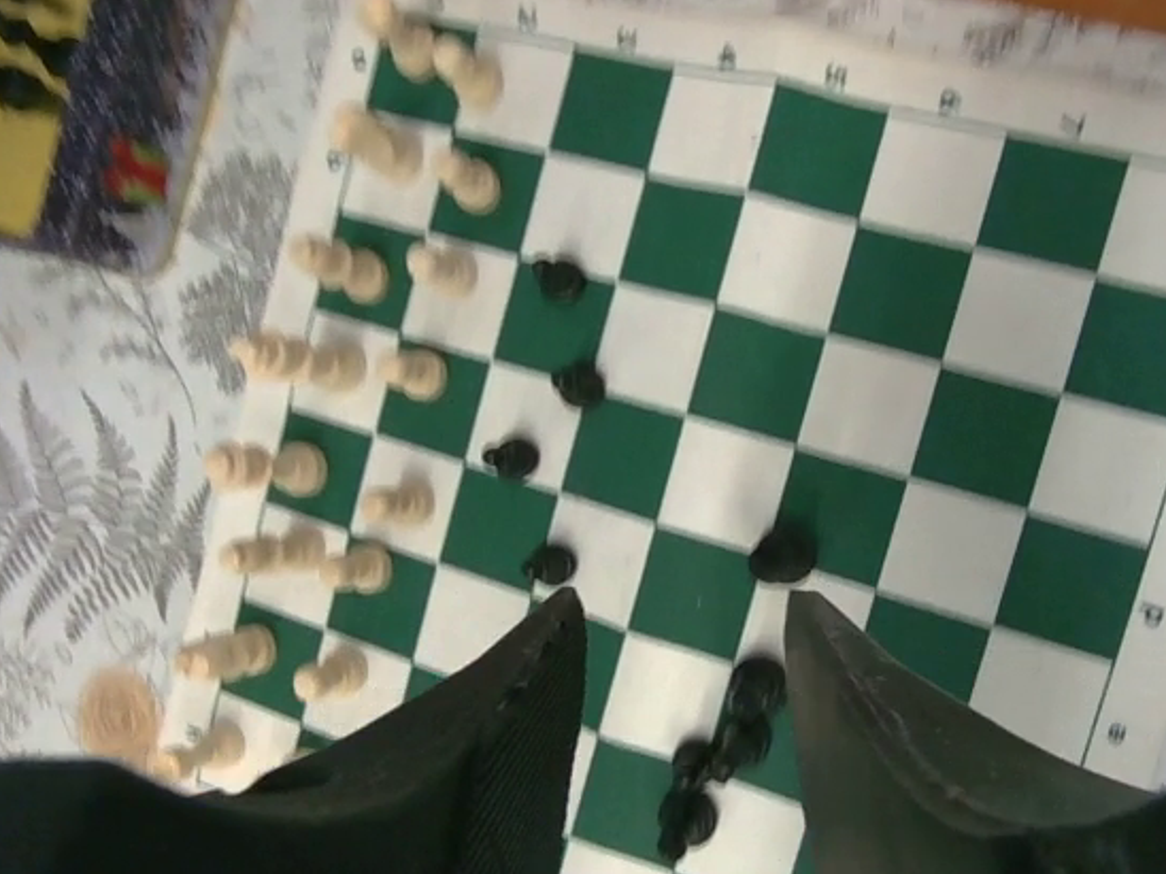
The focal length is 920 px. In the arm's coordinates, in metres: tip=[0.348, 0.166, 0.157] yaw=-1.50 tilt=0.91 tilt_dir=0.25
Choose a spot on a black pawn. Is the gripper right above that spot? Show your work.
Black pawn: at (786, 553)
Going straight down, the gripper lands at: (795, 559)
Offset right in the image ≈ -0.003 m
Offset up in the image ≈ 0.001 m
Image right, in the arm's axes = (cos(yaw), sin(yaw)) = (cos(-1.50), sin(-1.50)) = (0.071, -0.997)
Image up, in the arm's axes = (-sin(yaw), cos(yaw)) = (0.997, 0.071)
Move = offset right × image right + offset up × image up = -0.003 × (0.071, -0.997) + 0.001 × (0.997, 0.071) = (0.001, 0.003) m
Target = tip + move = (0.348, 0.166) + (0.001, 0.003) = (0.349, 0.169) m
Distance to move = √(0.001² + 0.003²) = 0.003 m
Lined up (within 0.02 m)? 0.003 < 0.02, so yes
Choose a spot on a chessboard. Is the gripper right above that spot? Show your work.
Chessboard: at (930, 320)
Going straight down, the gripper lands at: (795, 559)
Offset right in the image ≈ 0.041 m
Offset up in the image ≈ 0.075 m
Image right, in the arm's axes = (cos(yaw), sin(yaw)) = (cos(-1.50), sin(-1.50)) = (0.071, -0.997)
Image up, in the arm's axes = (-sin(yaw), cos(yaw)) = (0.997, 0.071)
Move = offset right × image right + offset up × image up = 0.041 × (0.071, -0.997) + 0.075 × (0.997, 0.071) = (0.078, -0.036) m
Target = tip + move = (0.348, 0.166) + (0.078, -0.036) = (0.426, 0.130) m
Distance to move = √(0.078² + (-0.036)²) = 0.086 m
Lined up (within 0.02 m)? 0.086 ≥ 0.02, so no
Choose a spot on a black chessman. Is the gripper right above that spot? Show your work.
Black chessman: at (9, 86)
Going straight down, the gripper lands at: (795, 559)
Offset right in the image ≈ -0.304 m
Offset up in the image ≈ 0.181 m
Image right, in the arm's axes = (cos(yaw), sin(yaw)) = (cos(-1.50), sin(-1.50)) = (0.071, -0.997)
Image up, in the arm's axes = (-sin(yaw), cos(yaw)) = (0.997, 0.071)
Move = offset right × image right + offset up × image up = -0.304 × (0.071, -0.997) + 0.181 × (0.997, 0.071) = (0.159, 0.316) m
Target = tip + move = (0.348, 0.166) + (0.159, 0.316) = (0.507, 0.482) m
Distance to move = √(0.159² + 0.316²) = 0.354 m
Lined up (within 0.02 m)? 0.354 ≥ 0.02, so no
